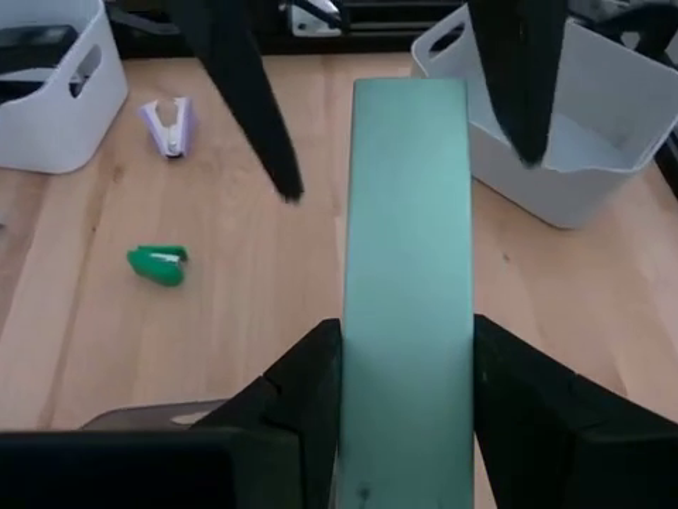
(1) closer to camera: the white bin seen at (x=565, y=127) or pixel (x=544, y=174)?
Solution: pixel (x=544, y=174)
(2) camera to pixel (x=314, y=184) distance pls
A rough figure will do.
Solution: 390 millimeters
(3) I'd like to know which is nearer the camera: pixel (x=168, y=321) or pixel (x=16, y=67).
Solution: pixel (x=168, y=321)
